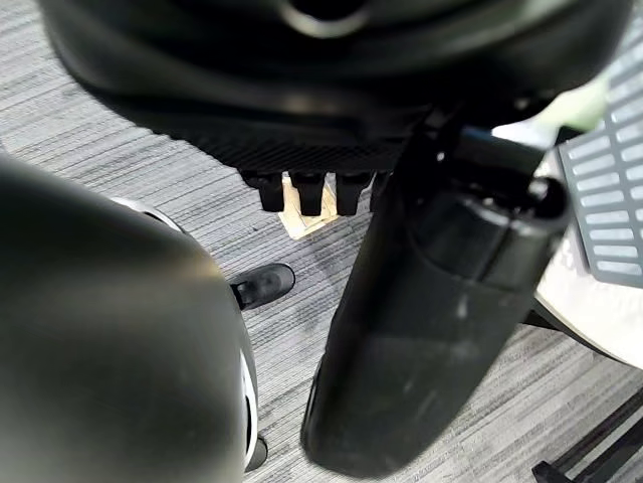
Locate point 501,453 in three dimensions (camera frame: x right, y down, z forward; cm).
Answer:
(35.8, 43.6, 66.0)

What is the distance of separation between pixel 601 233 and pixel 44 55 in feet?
2.730

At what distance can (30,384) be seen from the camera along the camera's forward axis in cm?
8.5

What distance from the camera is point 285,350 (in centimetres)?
57.1

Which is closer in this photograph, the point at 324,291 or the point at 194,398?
the point at 194,398

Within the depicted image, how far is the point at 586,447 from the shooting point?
0.689m

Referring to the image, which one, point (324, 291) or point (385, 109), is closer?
point (385, 109)

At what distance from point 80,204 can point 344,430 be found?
105mm

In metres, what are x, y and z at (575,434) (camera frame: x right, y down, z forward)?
(0.548, 0.418, 0.695)

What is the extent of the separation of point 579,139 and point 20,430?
1.115 ft

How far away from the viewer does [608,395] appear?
2.352 feet

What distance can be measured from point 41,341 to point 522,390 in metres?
0.819

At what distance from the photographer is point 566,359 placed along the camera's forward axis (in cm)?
69.9

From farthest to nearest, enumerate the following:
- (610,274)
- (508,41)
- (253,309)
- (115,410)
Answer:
(253,309) → (610,274) → (115,410) → (508,41)

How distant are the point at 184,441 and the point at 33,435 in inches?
2.34

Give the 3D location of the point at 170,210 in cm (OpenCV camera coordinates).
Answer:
(-29.5, -7.4, 53.8)

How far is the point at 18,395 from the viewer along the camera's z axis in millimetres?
80

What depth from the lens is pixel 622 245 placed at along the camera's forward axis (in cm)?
23.1

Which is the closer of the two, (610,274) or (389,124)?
(389,124)

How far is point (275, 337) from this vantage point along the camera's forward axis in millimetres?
567

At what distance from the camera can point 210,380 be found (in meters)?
0.114

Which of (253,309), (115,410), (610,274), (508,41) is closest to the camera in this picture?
(508,41)

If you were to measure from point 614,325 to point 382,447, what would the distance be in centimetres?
30.6
